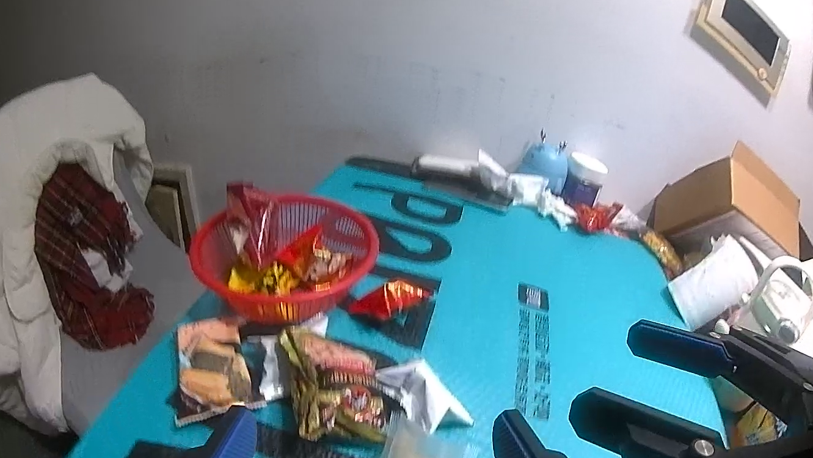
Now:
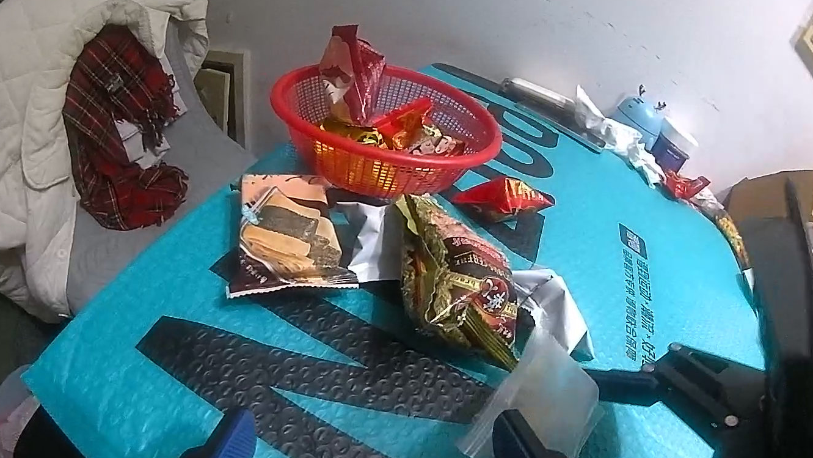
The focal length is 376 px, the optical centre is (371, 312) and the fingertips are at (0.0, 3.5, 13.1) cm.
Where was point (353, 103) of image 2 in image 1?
[251, 249]
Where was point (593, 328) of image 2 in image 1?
[477, 396]
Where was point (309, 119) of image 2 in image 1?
[220, 268]
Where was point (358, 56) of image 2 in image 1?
[249, 207]
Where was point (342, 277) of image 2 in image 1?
[253, 399]
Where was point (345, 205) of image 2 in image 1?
[252, 339]
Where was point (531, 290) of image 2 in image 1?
[402, 382]
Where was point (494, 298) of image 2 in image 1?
[358, 402]
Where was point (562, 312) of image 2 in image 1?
[425, 396]
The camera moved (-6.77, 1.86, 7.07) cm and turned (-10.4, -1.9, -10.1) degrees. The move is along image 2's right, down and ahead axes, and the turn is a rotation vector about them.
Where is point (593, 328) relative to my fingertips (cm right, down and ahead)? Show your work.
Match in image 1: (477, 396)
Lens distortion: too large to triangulate
Depth by eye ≈ 23.2 cm
Right of the camera ≈ 15.7 cm
Down from the camera ≈ 1.2 cm
From the fingertips = (right, down, depth) − fingertips = (15.7, 1.2, 23.2) − (0.0, 3.5, 13.1) = (15.7, -2.3, 10.1) cm
Would the fingertips close on that exact spot? no
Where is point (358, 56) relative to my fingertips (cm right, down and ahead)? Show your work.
Match in image 1: (249, 207)
Lens distortion: too large to triangulate
Depth by eye ≈ 23.0 cm
Right of the camera ≈ -0.9 cm
Down from the camera ≈ -18.8 cm
From the fingertips = (right, down, depth) − fingertips = (-0.9, -18.8, 23.0) − (0.0, 3.5, 13.1) = (-0.9, -22.3, 9.9) cm
Would the fingertips close on that exact spot? no
